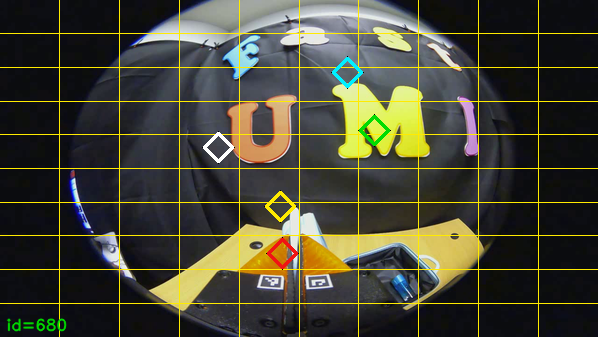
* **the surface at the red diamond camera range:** 9.8 cm
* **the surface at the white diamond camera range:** 57.3 cm
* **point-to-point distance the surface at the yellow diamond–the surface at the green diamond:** 45.8 cm
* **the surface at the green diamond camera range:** 41.0 cm
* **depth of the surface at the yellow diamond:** 56.1 cm
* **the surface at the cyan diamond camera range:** 39.8 cm
